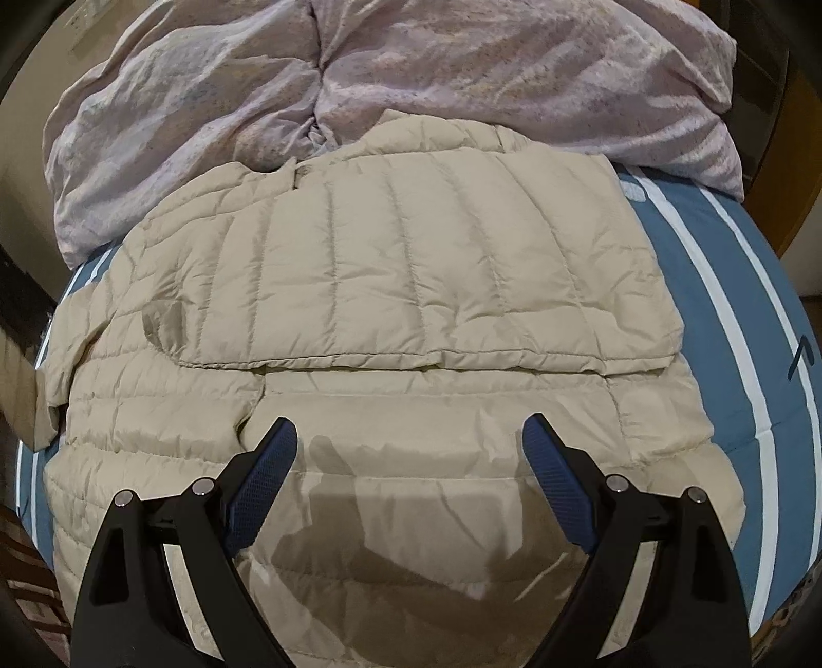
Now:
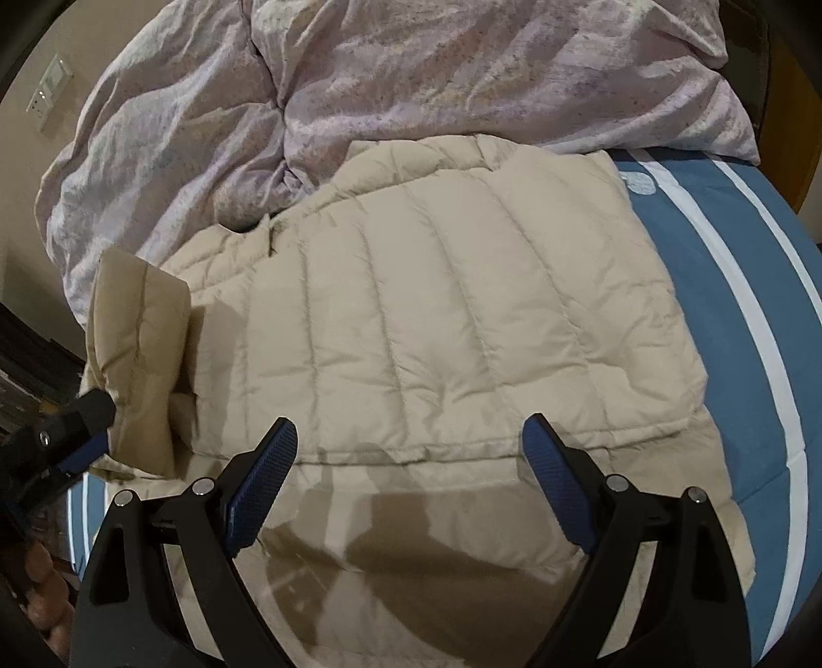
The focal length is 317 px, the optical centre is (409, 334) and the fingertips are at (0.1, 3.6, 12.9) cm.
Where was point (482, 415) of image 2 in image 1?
[494, 330]
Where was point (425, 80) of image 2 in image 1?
[463, 70]
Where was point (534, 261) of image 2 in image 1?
[541, 221]
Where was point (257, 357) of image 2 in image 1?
[273, 268]
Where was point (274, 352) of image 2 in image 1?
[293, 264]
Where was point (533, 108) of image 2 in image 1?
[551, 112]
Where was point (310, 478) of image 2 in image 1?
[321, 386]
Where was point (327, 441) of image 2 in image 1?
[344, 341]
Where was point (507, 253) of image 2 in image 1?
[519, 211]
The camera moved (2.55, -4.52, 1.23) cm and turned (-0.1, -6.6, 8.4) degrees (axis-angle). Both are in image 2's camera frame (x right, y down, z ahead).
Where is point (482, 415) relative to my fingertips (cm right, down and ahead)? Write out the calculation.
In image 1: (494, 330)
Lens distortion: small
With the camera's turn undone = (494, 330) rotated by (0.1, 6.6, -8.4) degrees = (533, 314)
Disparity in y = 314 - 415 = -101 px
Pixels from centre = 314 - 334 = -20 px
Depth = (focal length × move down - pixels from centre × move ahead) / disparity = (317 × (-4.52) - (-20) × 1.23) / (-101) = (-1432.84 - (-24.6)) / (-101) = -1408.24 / (-101) = 13.9 cm
Right of the camera = (x - centre x) × depth / focal length = (482 - 409) × 13.9 / 317 = 3.2 cm
Down from the camera = (y - centre y) × depth / focal length = (415 - 334) × 13.9 / 317 = 3.6 cm
From the fingertips = (right, down, depth) - fingertips = (3.2, 3.6, 13.9) - (0.1, 3.6, 12.9) = (3.1, 0.0, 1.0) cm
Between the fingers? maybe
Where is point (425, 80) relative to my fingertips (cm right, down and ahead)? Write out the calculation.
In image 1: (463, 70)
Lens distortion: large, but it mostly cancels out here
With the camera's turn undone = (463, 70) rotated by (0.1, 6.6, -8.4) degrees = (461, 56)
Disparity in x = 461 - 425 = 36 px
Pixels from centre = 461 - 409 = 52 px
Depth = (focal length × move right - pixels from centre × move ahead) / disparity = (317 × 2.55 - 52 × 1.23) / 36 = (808.35 - 63.96) / 36 = 744.39 / 36 = 20.7 cm
Right of the camera ≈ 1.3 cm
Down from the camera ≈ -21.7 cm
From the fingertips = (right, down, depth) - fingertips = (1.3, -21.7, 20.7) - (0.1, 3.6, 12.9) = (1.2, -25.3, 7.8) cm
Between the fingers? no
